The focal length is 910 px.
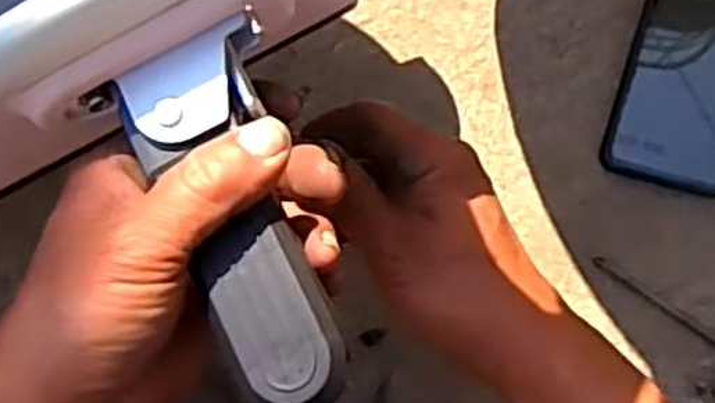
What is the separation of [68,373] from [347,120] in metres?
0.179

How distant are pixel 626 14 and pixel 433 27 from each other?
0.119m

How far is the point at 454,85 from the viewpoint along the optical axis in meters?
0.591

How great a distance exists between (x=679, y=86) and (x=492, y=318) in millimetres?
268

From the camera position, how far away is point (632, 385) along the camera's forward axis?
1.208 feet

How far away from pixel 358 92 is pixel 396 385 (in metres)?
0.192

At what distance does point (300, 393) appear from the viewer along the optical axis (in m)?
0.290

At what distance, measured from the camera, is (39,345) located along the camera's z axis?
0.279m

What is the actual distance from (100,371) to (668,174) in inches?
15.96

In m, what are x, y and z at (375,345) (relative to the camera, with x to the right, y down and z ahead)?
(0.011, 0.093, 0.591)

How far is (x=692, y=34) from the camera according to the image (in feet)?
1.848

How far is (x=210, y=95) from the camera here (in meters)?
0.311

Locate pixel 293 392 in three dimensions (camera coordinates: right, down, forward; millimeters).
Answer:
(-21, 61, 290)

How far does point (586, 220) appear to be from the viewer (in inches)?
23.09

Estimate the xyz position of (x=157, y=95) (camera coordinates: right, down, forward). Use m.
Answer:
(-0.069, -0.037, 0.312)

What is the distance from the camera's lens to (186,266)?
0.290 m

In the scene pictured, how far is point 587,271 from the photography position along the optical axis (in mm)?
584

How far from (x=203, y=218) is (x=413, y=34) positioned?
339mm
